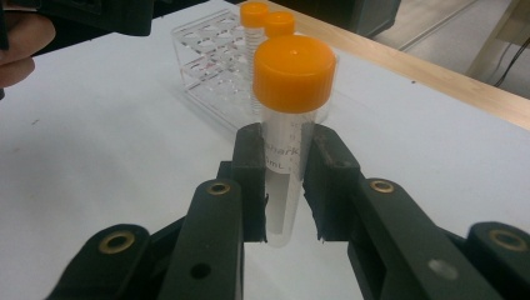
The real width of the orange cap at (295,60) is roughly 1.7 cm.
